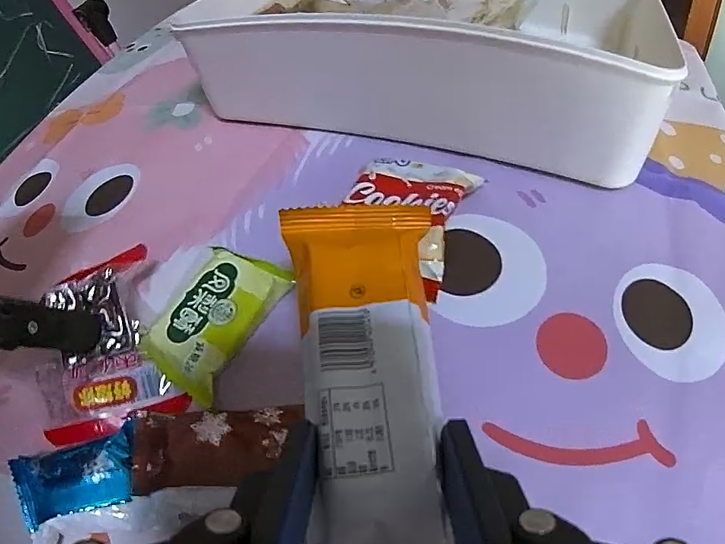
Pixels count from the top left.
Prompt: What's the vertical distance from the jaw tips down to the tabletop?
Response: The drop is 0.046 metres.

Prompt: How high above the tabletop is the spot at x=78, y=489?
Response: It's 0.018 metres up.

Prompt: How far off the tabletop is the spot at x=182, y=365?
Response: It's 0.016 metres up.

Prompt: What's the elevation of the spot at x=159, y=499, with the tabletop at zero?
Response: It's 0.017 metres up.

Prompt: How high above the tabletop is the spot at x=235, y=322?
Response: Its height is 0.015 metres.

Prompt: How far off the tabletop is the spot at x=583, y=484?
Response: Its height is 0.000 metres.

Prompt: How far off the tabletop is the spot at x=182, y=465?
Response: Its height is 0.018 metres.

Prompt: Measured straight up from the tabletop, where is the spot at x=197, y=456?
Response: It's 0.017 metres up.

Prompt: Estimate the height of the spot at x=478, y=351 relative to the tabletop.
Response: It's 0.000 metres up.

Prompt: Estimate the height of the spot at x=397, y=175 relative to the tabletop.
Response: Its height is 0.015 metres.

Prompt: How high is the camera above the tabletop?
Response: It's 0.174 metres up.

